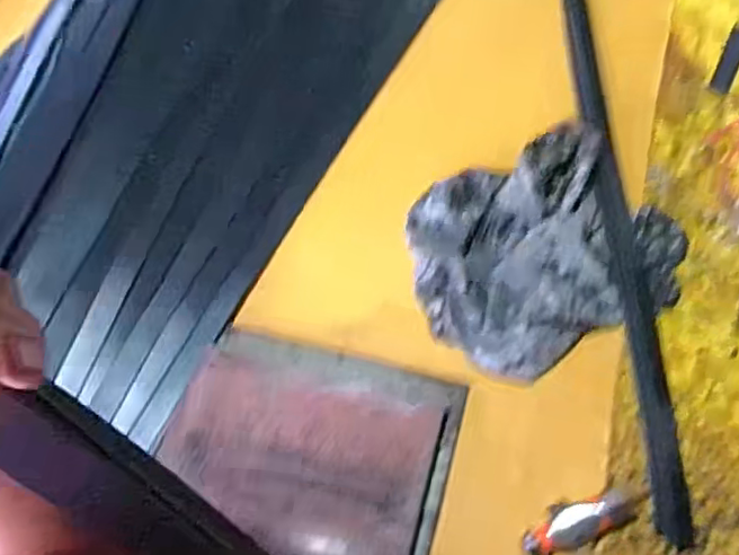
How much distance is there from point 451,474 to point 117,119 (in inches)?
22.82

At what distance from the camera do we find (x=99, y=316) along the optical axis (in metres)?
0.751

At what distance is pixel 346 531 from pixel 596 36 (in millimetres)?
744

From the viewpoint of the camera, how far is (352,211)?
2.801 feet

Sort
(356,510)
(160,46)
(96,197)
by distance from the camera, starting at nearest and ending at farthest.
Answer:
(356,510), (96,197), (160,46)

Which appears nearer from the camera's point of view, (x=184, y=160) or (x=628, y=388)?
(x=628, y=388)

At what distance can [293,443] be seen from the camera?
2.289 feet

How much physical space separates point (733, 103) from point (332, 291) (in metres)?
0.590

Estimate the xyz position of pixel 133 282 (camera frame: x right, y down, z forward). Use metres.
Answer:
(-0.266, 0.006, 0.775)

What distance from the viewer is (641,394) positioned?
27.14 inches

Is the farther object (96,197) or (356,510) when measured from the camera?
(96,197)

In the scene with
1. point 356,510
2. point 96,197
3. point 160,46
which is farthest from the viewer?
point 160,46

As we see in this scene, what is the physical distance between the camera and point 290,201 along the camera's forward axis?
85.6 cm

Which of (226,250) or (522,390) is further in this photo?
(226,250)

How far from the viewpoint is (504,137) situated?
88.7cm

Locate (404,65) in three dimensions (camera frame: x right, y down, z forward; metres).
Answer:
(0.050, -0.295, 0.930)

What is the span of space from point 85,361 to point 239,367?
0.162 meters

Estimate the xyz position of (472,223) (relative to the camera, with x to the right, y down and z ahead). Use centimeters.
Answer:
(12.2, -6.3, 78.1)

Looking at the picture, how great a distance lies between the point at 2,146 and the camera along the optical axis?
32.50 inches

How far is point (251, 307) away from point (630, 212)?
47.2 centimetres

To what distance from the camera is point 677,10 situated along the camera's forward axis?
95.5 centimetres

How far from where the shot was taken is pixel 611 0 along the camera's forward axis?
0.954 meters

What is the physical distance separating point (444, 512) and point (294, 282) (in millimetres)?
316
